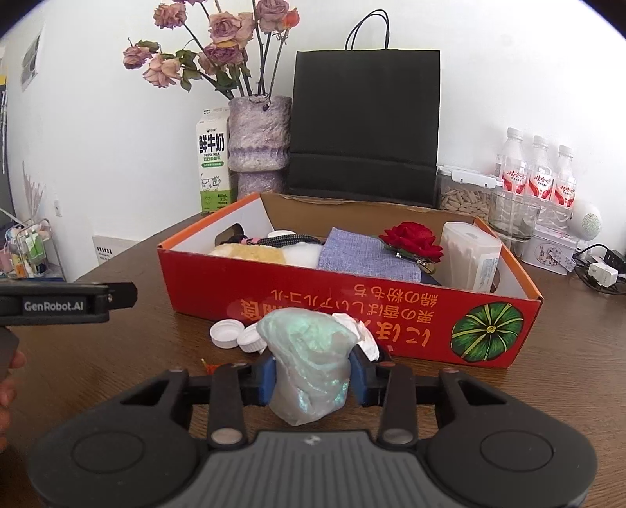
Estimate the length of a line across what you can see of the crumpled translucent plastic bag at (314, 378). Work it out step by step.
Real span: about 5.3 cm
Endpoints: (303, 309), (321, 418)
Span in the image = sqrt((321 - 303)^2 + (418 - 309)^2) = 110 px
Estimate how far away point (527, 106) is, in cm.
37.4
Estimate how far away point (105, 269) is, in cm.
36.5
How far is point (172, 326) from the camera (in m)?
0.255
